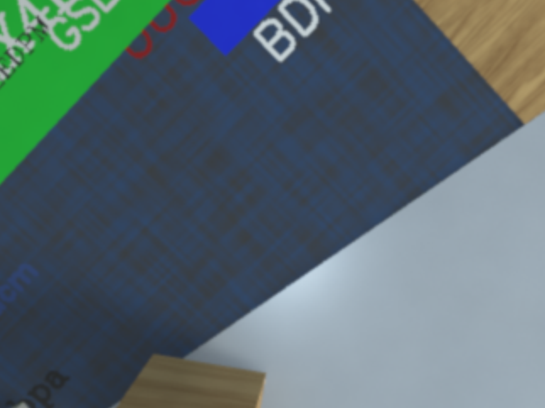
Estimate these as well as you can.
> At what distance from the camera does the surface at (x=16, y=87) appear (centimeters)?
The depth is 22.6 centimeters.
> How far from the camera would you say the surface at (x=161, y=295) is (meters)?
0.235 meters from the camera.
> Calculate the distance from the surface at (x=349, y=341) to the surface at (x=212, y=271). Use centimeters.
~5.1 centimeters
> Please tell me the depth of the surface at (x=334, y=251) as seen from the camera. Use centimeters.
The camera is 22.5 centimeters from the surface at (x=334, y=251).
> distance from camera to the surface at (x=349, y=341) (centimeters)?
22.9 centimeters.
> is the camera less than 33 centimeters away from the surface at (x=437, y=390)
Yep
